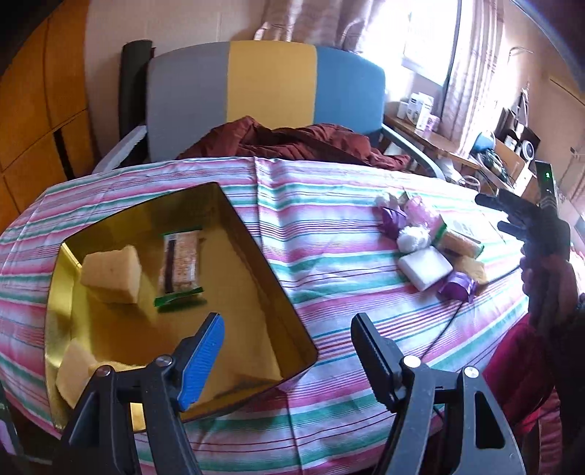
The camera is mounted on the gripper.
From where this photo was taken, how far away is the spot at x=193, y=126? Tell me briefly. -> Around 801 millimeters.
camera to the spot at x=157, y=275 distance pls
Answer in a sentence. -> The camera is 255 millimeters from the spot at x=157, y=275.
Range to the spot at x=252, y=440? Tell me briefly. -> Estimated at 147 millimeters.
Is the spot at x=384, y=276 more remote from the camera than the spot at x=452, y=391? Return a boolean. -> True
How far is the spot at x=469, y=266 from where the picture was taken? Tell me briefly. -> Somewhere near 288 millimeters.
